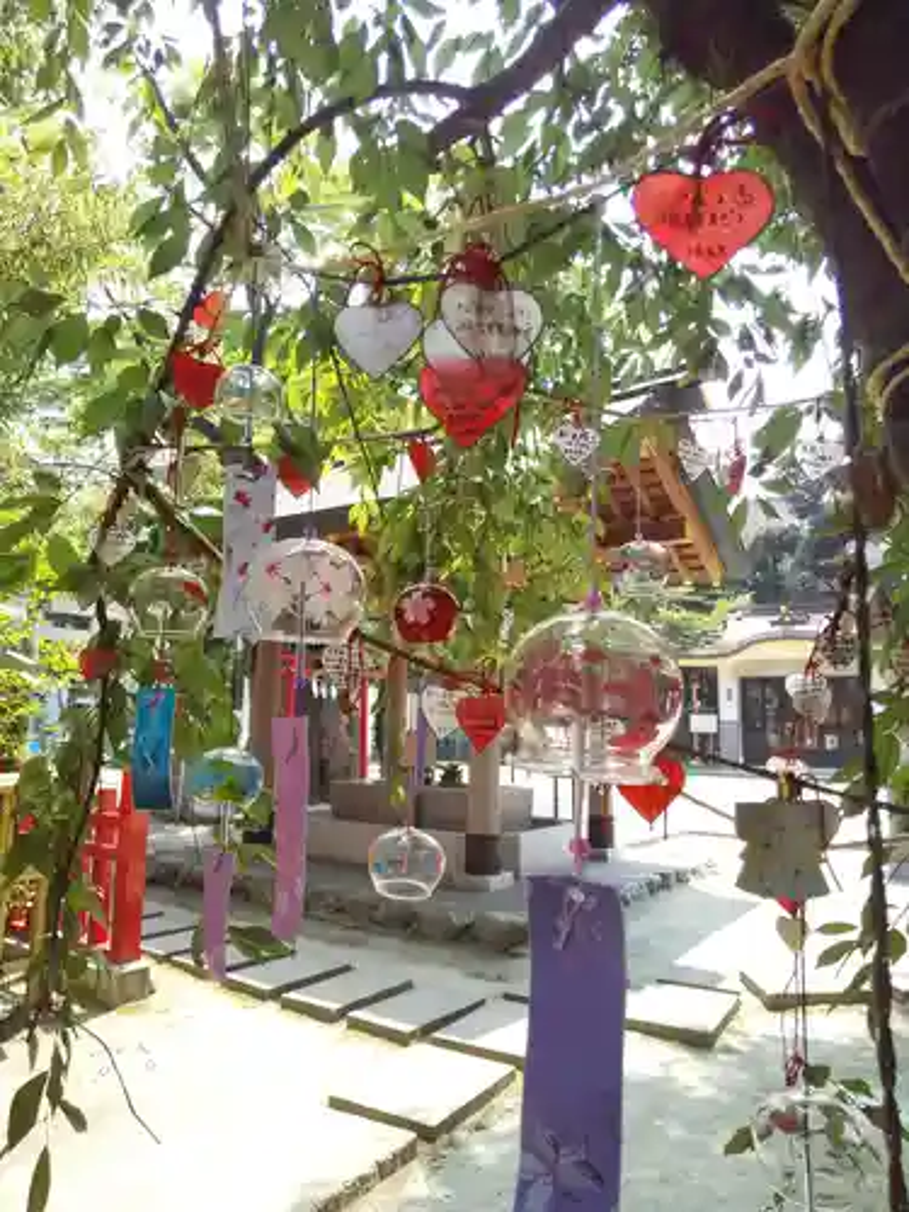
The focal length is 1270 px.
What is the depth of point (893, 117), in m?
0.558
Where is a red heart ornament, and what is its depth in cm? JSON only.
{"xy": [704, 214], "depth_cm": 67.4}
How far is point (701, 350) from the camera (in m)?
0.989
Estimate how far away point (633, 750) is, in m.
0.659
